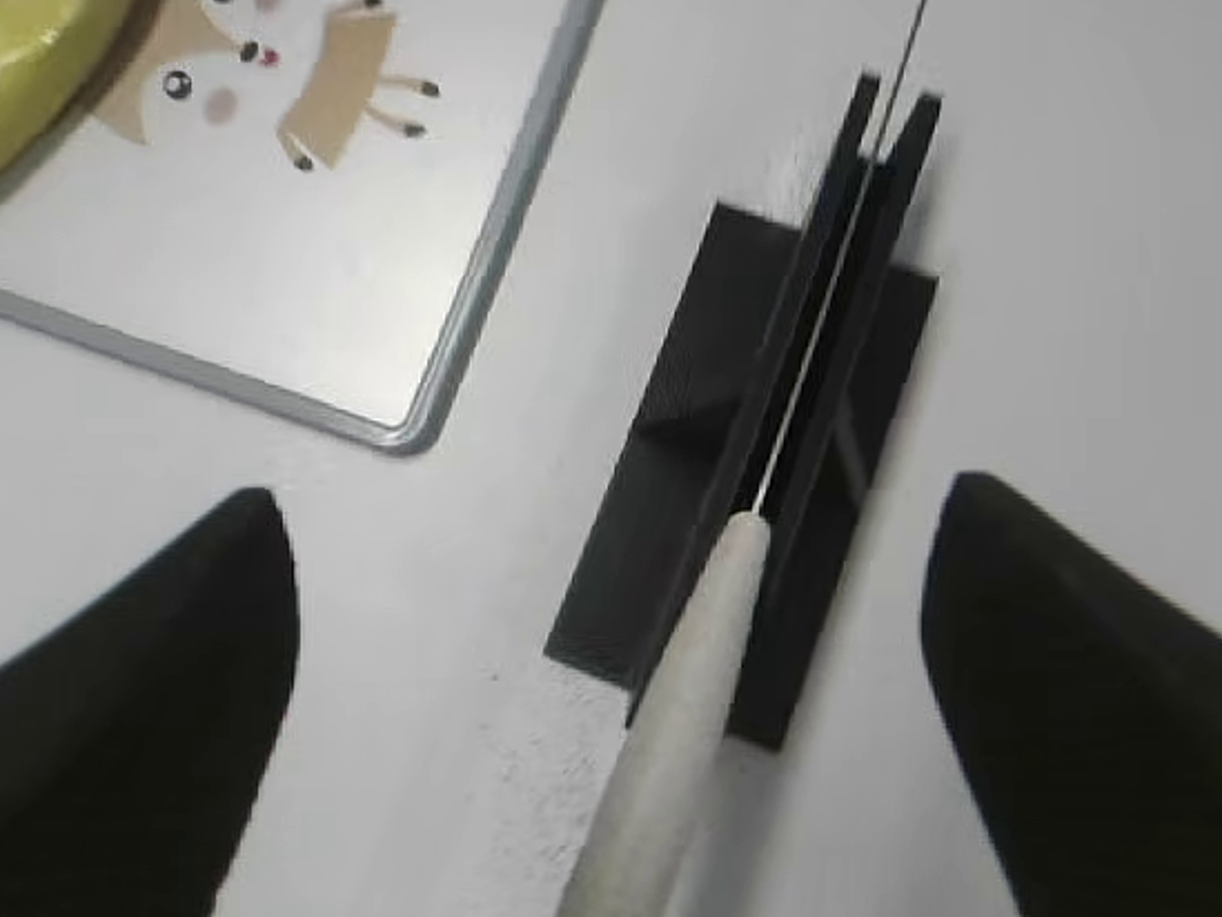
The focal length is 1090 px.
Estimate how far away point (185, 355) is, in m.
0.358
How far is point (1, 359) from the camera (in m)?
0.366
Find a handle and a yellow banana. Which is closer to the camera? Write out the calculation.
Handle: at (624, 878), depth ≈ 19.7 cm
Yellow banana: at (50, 21), depth ≈ 35.3 cm
Comparison: 19.7 < 35.3
Closer to the camera: handle
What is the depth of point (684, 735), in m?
0.204
